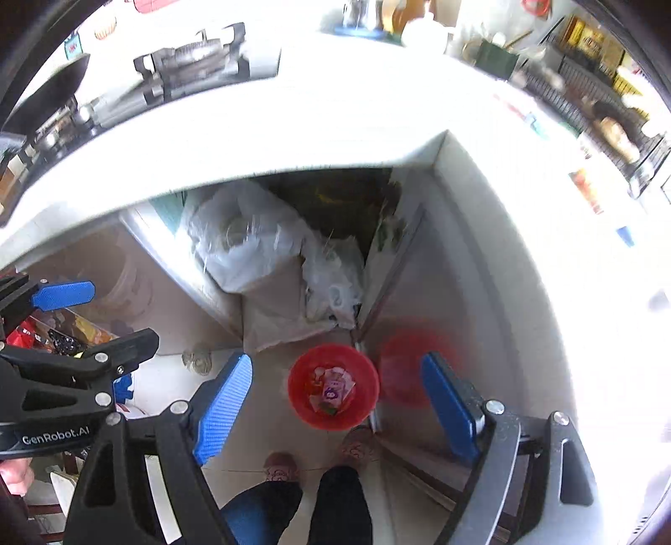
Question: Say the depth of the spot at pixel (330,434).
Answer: 70.5 cm

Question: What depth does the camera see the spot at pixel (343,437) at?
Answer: 70.3 cm

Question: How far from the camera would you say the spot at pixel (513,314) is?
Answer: 12.4 cm

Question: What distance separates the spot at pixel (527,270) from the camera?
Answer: 10.7 cm

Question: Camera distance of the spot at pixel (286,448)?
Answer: 67.8 cm

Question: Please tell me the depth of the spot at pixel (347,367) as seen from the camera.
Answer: 72.4 cm

